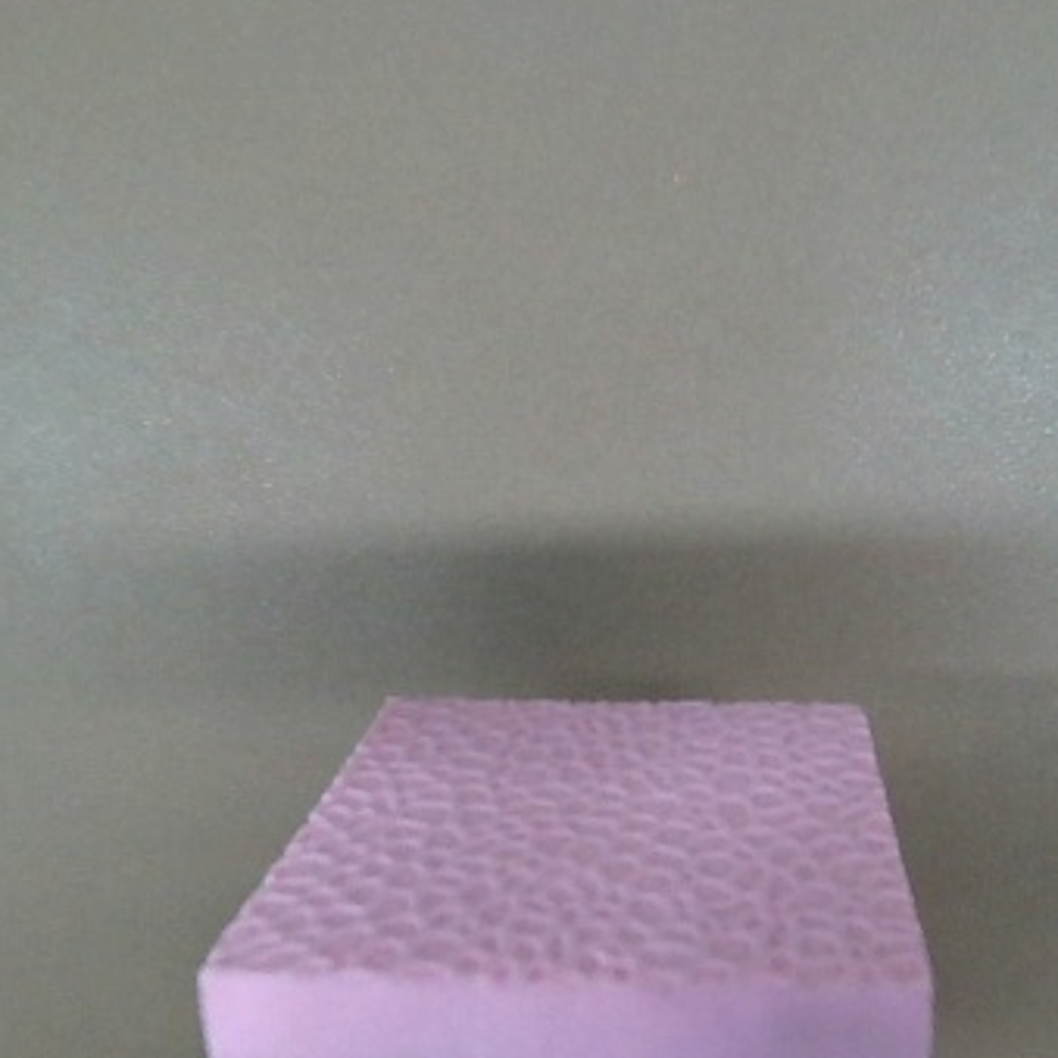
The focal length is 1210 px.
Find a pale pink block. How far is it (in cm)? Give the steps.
Location: (575, 950)
Edges: (210, 958), (925, 963)
Apparent size = √((925 − 210)² + (963 − 958)²) = 715 px
Physical size ≈ 5.8 cm
Distance = focal length × physical size / apparent size = 1210 × 5.8 / 715 = 9.8 cm
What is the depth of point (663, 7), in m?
0.218
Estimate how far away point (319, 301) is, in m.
0.237
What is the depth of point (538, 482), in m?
0.231
